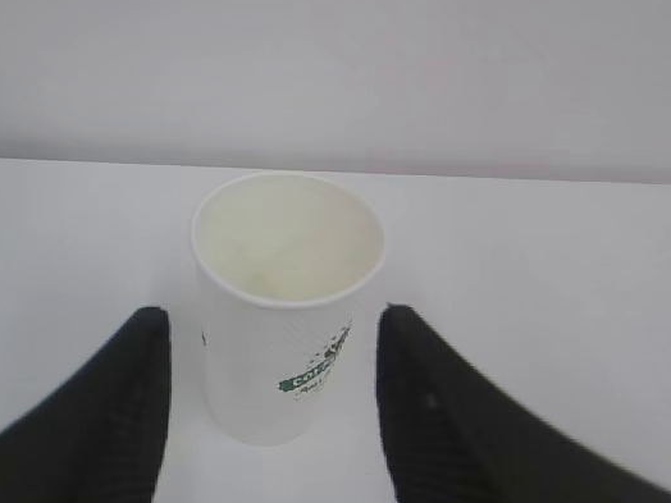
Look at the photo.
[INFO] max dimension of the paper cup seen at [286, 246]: 126mm.
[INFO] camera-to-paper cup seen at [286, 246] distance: 321mm.
